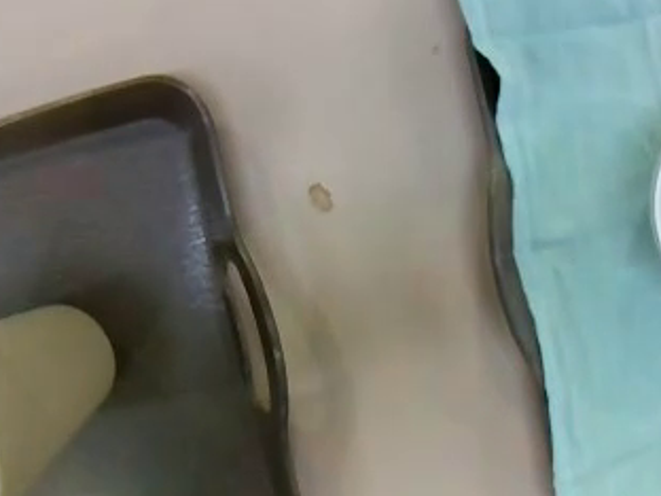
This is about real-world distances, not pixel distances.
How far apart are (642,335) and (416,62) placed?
0.619 feet

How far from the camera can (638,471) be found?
0.381m

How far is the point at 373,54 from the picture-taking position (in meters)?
0.394

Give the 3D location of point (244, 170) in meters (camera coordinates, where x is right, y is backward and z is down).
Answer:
(-0.046, -0.408, -0.041)

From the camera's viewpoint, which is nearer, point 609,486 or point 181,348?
point 609,486

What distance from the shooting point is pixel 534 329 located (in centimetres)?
37.7

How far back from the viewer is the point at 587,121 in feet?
1.232

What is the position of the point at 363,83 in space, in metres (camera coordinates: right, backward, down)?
(0.016, -0.397, -0.086)

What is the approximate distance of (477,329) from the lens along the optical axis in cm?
40.6

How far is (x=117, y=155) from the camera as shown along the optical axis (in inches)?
16.20

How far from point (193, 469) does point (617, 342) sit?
0.818 feet

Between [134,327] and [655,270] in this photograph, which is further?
[134,327]

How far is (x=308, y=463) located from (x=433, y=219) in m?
0.155

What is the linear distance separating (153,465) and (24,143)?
0.199m

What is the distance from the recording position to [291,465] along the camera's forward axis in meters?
0.414

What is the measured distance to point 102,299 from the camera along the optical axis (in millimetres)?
422

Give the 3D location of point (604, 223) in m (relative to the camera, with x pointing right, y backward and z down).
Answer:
(0.142, -0.381, -0.014)

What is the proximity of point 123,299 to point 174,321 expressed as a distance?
0.032 metres

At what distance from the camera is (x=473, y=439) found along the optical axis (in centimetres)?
41.4

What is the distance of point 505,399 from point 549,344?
0.162ft
